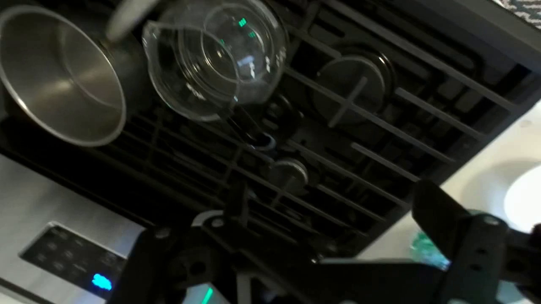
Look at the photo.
Which of point x=473, y=240 and point x=49, y=107 is at the greater distance from the camera? Tell me briefly. Point x=49, y=107 is the more distant one.
Quick check: how far is point x=473, y=240 from point x=449, y=281 (mm)? Tell me briefly. 28 mm
Between point x=400, y=279 and point x=523, y=161, which is nearer the lens? Tell me briefly. It's point x=400, y=279.
Please estimate how far point x=209, y=83 lies from point x=523, y=161. Measure in mm. Tell me briefly. Somewhere around 465 mm.
I'd like the distance from the camera to point x=209, y=83. Measure in mm. Tell me briefly. That's 425 mm.
What's the camera's distance to point x=449, y=281 (mm)? Tell me briefly. Maybe 77 mm.
Estimate the true distance between point x=400, y=279 and point x=334, y=183. Measure in mm. Tell me briefly. Approximately 479 mm.
